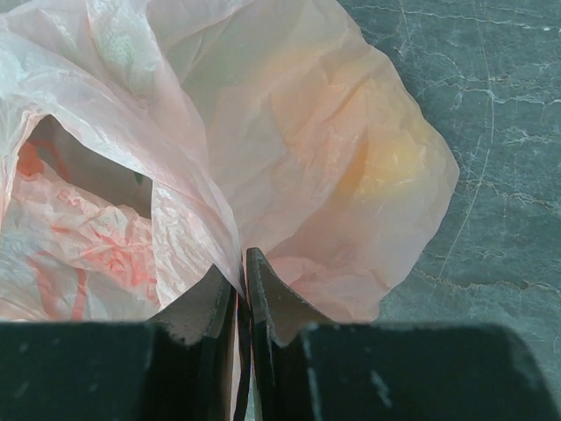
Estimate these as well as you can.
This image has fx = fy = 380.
Q: how far between point (52, 200) and point (143, 271)
A) 5 inches B) 3 inches
A: B)
Q: quick q: point (218, 108) under 5 inches from the cam?
A) No B) Yes
A: A)
Q: What distance separates point (130, 297) from the camera?
A) 10 inches B) 5 inches C) 3 inches
A: A)
Q: Tell me the distance from the viewpoint to point (52, 200).
A) 9 inches B) 36 inches C) 18 inches D) 71 inches
A: A)
Q: Depth reading at point (143, 271)?
A) 22 inches B) 14 inches C) 10 inches D) 6 inches
A: C)
